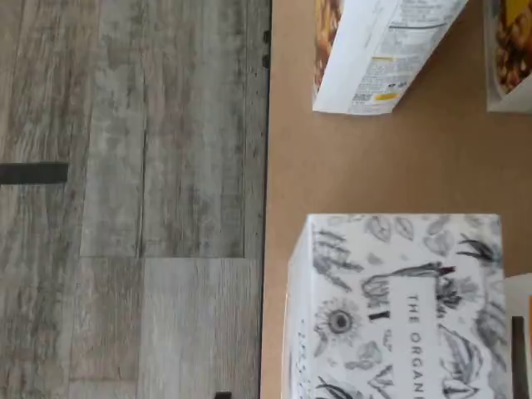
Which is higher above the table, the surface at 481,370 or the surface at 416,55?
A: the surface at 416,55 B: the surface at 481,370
B
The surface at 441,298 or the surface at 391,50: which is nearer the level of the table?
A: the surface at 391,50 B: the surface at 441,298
A
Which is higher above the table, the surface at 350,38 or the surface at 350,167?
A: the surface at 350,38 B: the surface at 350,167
A
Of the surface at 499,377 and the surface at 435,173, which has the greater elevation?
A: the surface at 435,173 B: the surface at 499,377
B
